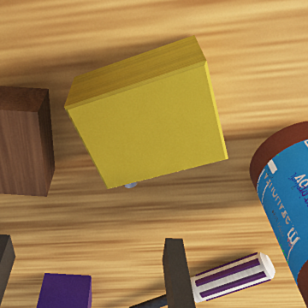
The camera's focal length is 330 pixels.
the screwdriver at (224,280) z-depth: 24.4 centimetres
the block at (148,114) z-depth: 13.7 centimetres
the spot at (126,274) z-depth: 26.2 centimetres
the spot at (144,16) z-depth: 14.6 centimetres
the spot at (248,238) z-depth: 24.0 centimetres
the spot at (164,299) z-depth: 26.4 centimetres
